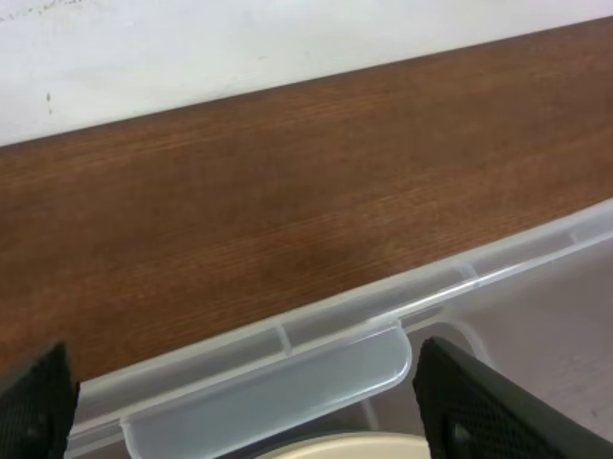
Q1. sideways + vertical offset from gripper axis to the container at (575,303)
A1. right: 0.180 m / down: 0.095 m

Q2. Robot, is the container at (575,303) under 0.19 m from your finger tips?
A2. no

